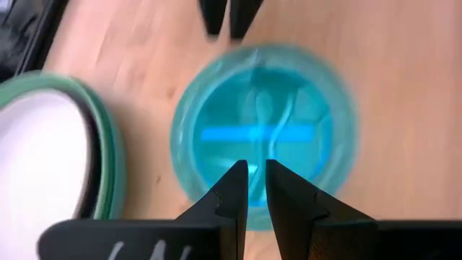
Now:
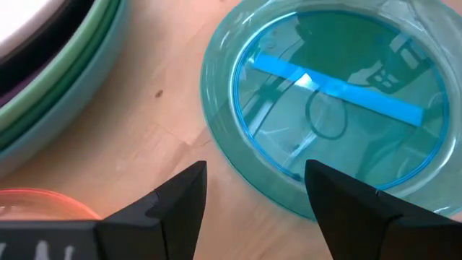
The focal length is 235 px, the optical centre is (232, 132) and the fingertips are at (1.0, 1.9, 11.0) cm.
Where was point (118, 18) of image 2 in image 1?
[116, 154]
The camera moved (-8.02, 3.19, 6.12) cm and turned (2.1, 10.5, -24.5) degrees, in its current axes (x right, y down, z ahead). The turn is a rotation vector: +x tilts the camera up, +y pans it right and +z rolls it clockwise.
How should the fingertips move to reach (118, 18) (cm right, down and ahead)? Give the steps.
Match in image 1: (116, 154)
Lens distortion: small
Without the rotation = (116, 154) rotated by (-2.1, -10.5, 24.5) degrees = (57, 100)
Parallax in y = 100 − 18 = 82 px
Pixels from centre = 100 − 132 = -32 px
Depth = (focal length × move down − pixels from centre × move ahead) / parallax = (235 × 3.19 − (-32) × 6.12) / 82 = (749.65 − (-195.84)) / 82 = 945.49 / 82 = 11.5 cm
Right of the camera ≈ -5.7 cm
Down from the camera ≈ -5.7 cm
From the fingertips = (right, down, depth) − fingertips = (-5.7, -5.7, 11.5) − (1.0, 1.9, 11.0) = (-6.7, -7.6, 0.5) cm
Would the fingertips close on that exact spot? no
